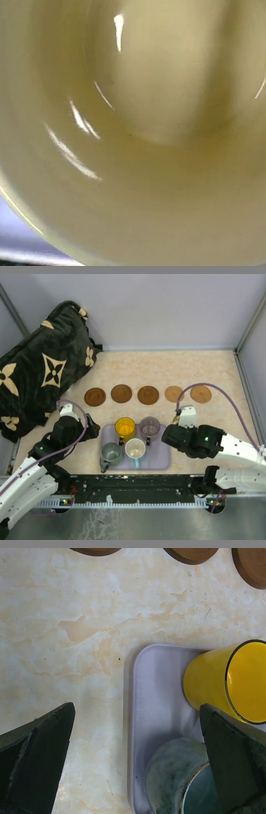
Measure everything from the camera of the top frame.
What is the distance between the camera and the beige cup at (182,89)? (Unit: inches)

5.7 in

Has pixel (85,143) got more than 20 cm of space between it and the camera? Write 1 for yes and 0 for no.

0

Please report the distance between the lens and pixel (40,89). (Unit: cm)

11.7 cm

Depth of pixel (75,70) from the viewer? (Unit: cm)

13.5 cm

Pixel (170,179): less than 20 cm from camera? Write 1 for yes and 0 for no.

1

